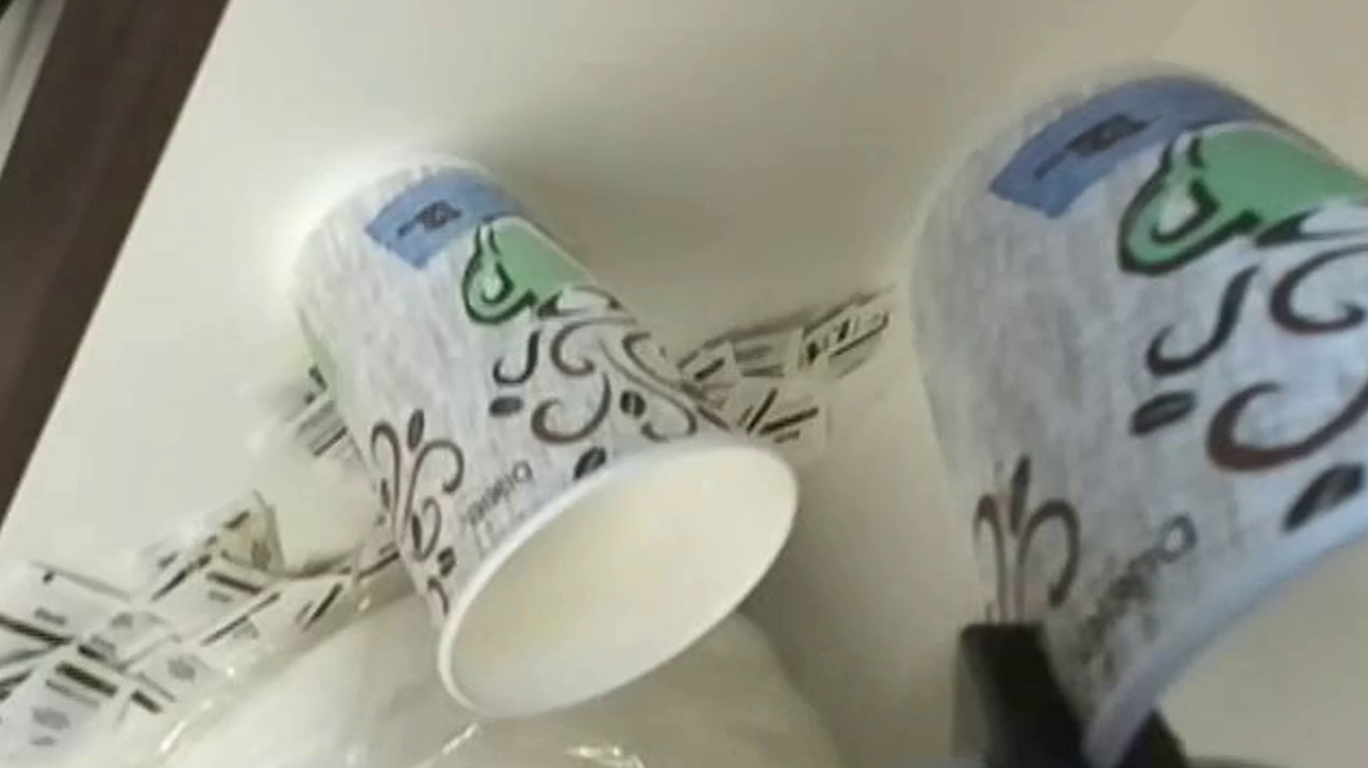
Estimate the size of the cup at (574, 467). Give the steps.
True size ~ 12.5 cm
Opposite edges: (457, 164), (652, 667)
Size in pixels = sqrt((652 - 457)**2 + (667 - 164)**2) = 539 px
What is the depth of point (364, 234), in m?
0.355
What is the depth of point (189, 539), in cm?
42.8
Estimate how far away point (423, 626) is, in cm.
48.1
